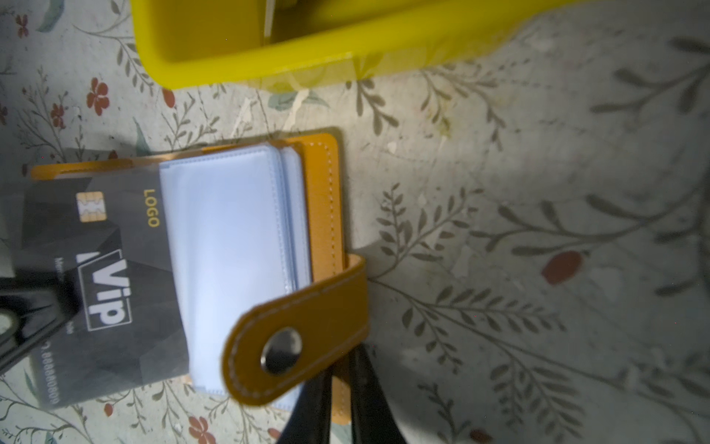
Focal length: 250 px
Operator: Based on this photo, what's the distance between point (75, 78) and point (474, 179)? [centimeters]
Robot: 19.4 centimetres
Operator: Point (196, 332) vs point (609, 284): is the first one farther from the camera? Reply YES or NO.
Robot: YES
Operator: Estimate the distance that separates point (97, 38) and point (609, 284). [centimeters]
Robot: 22.1 centimetres
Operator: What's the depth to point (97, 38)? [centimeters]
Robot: 11.9 centimetres
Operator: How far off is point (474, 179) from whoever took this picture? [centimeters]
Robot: 7.6 centimetres
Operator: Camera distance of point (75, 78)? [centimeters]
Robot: 12.8 centimetres
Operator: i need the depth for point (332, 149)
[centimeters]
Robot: 8.6 centimetres
